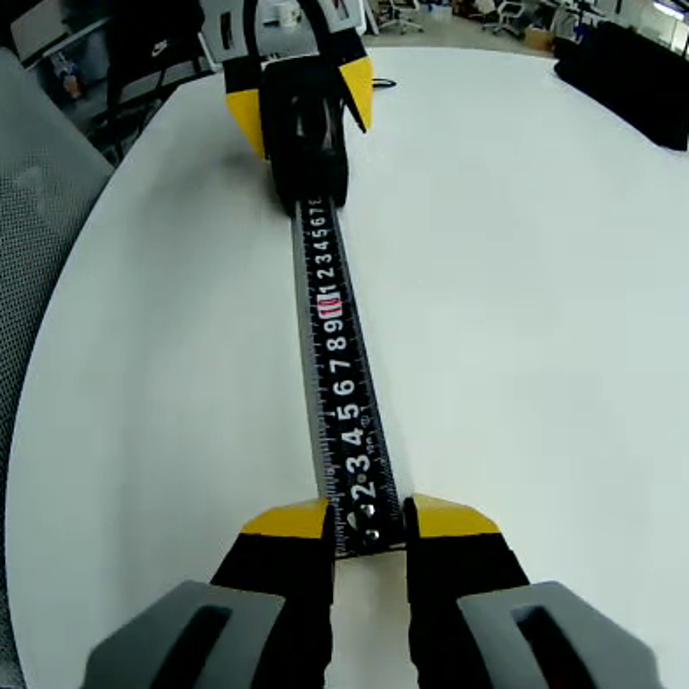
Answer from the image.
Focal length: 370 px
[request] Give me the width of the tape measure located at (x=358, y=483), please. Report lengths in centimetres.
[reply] 2.4 cm
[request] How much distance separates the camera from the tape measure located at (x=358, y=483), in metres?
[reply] 0.122 m
